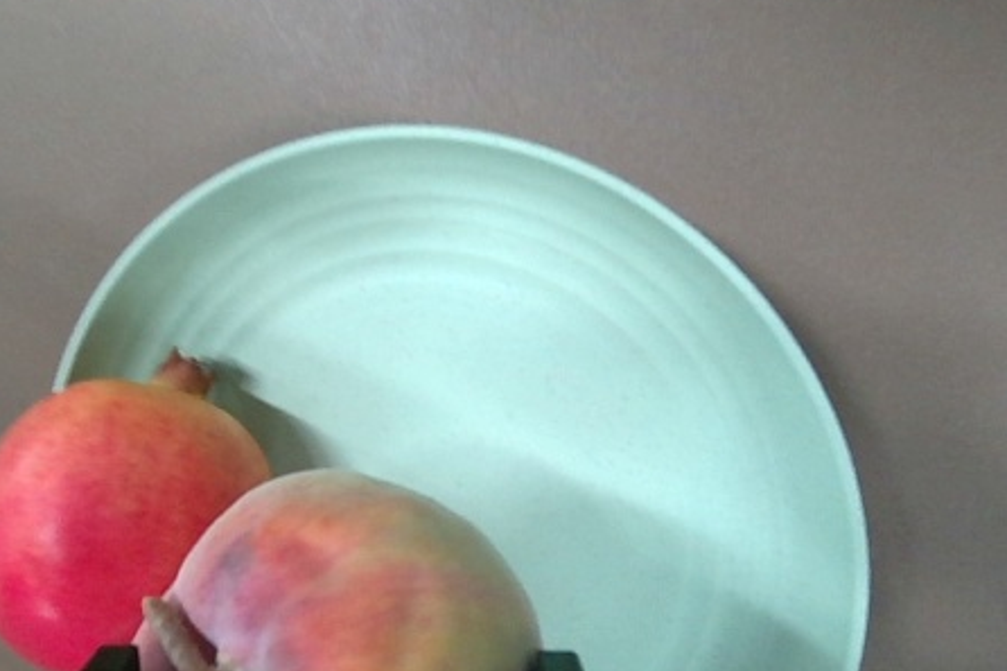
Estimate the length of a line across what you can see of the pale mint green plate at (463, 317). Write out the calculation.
Physical size ≈ 20.2 cm
Opposite edges: (194, 190), (866, 614)
Apparent size = √((866 − 194)² + (614 − 190)²) = 795 px
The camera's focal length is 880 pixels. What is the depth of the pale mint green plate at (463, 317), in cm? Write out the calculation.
Distance from the camera = focal length × physical size ÷ apparent size = 880 × 20.2 ÷ 795 = 22.4 cm
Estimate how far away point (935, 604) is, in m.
0.221
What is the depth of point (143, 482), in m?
0.201
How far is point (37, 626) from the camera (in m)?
0.202
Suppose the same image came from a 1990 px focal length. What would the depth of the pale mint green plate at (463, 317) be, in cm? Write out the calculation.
Distance from the camera = focal length × physical size ÷ apparent size = 1990 × 20.2 ÷ 795 = 50.6 cm
